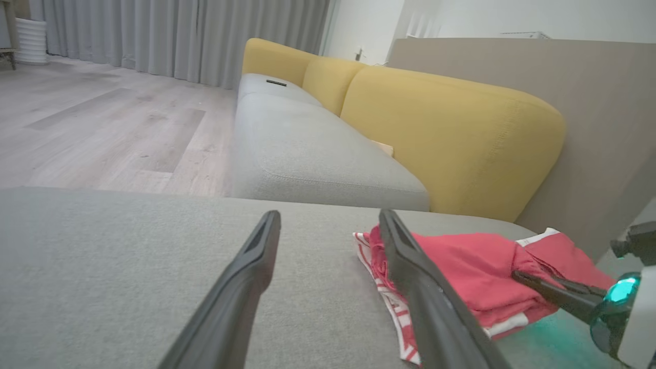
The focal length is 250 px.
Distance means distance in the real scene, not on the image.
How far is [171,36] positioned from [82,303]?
147.39 inches

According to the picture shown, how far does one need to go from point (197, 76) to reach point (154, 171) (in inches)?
106.53

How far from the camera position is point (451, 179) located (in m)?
0.775

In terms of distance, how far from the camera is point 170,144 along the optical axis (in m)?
1.361

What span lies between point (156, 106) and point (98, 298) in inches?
86.20

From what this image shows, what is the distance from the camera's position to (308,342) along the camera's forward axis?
8.01 inches

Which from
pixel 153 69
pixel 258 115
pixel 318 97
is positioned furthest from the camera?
pixel 153 69

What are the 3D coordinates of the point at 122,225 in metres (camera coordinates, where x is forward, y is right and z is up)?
(0.272, -0.230, -0.033)

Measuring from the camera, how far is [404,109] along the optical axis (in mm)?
1031

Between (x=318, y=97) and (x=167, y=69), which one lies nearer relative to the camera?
(x=318, y=97)

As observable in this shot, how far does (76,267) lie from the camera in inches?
8.28

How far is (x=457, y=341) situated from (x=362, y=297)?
0.215 metres

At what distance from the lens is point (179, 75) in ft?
10.203

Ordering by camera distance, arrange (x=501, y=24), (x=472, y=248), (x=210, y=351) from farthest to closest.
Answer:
(x=501, y=24)
(x=472, y=248)
(x=210, y=351)

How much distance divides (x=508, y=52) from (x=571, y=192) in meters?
0.607

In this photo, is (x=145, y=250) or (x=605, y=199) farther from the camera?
(x=605, y=199)

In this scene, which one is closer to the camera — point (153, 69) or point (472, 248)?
point (472, 248)

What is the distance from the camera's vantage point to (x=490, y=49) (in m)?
1.043

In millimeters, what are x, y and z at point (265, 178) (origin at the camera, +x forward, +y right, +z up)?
(593, -147, 42)

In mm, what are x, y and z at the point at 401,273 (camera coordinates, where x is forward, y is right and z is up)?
(81, 24, -26)

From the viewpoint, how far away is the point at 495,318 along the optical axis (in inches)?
9.32

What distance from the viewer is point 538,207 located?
81.8 centimetres

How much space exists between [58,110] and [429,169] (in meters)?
2.009
